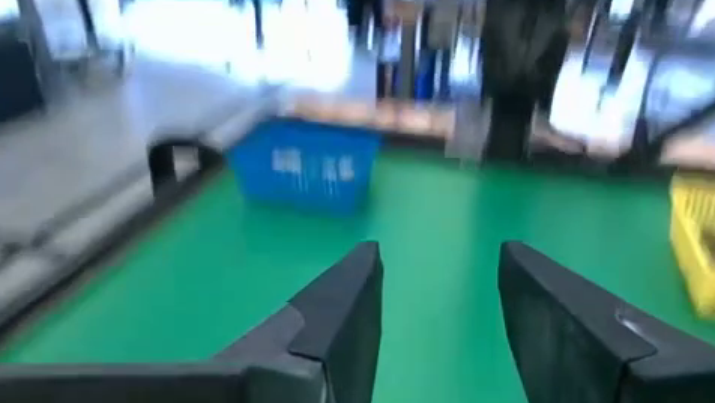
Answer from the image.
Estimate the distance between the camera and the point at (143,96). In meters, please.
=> 3.34
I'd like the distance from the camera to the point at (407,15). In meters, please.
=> 1.93
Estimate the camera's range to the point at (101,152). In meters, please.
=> 2.60
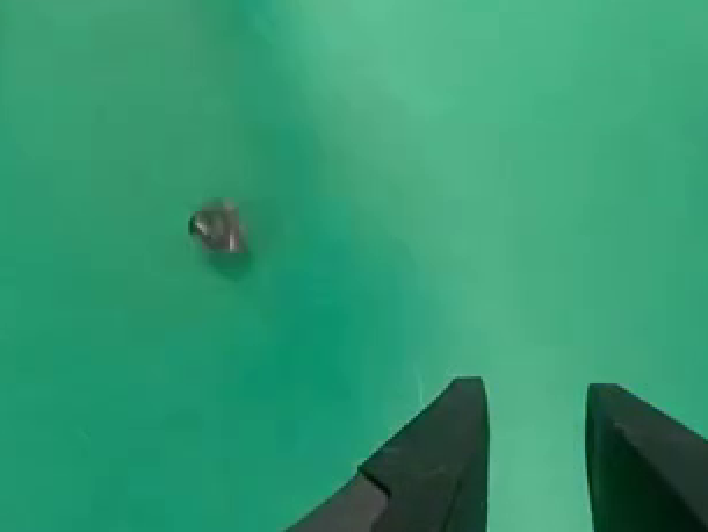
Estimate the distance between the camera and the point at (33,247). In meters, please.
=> 0.32
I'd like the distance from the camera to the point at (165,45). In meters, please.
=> 0.38
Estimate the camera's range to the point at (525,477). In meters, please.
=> 0.25
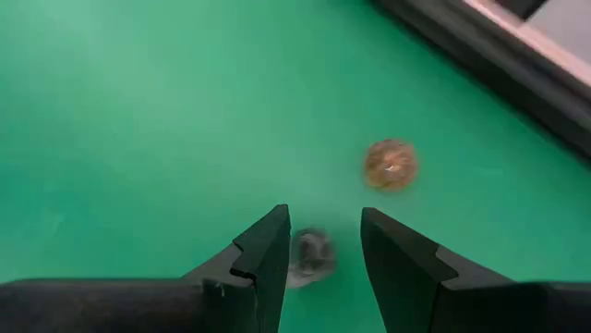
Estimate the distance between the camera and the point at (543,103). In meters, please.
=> 0.14
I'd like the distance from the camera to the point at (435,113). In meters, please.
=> 0.15
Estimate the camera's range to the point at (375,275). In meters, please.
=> 0.09
